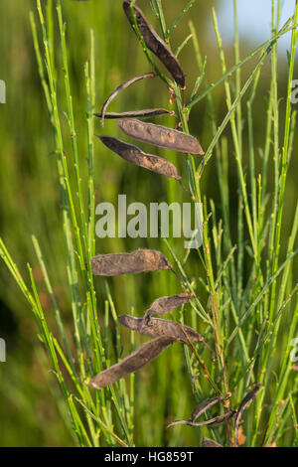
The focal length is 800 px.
<question>Let me check the distance from the point at (152, 325) to the curved seed pod at (160, 136).</question>
<answer>9.1 cm.</answer>
<question>How far away does the curved seed pod at (160, 136) sit from the point where this was shot?</question>
<answer>36.8 cm.</answer>
<question>Estimate the distance that separates the point at (150, 44) and the point at (131, 125).</question>
<answer>3.9 cm.</answer>
<question>Need depth of the point at (131, 125) from the camera.</question>
<answer>36.6 cm.</answer>
<question>So how far away from us is the point at (150, 44) in this picture?</question>
<answer>36.8 cm.</answer>
<question>For this image, determine the depth of the point at (152, 325).</question>
<answer>38.7 cm.</answer>
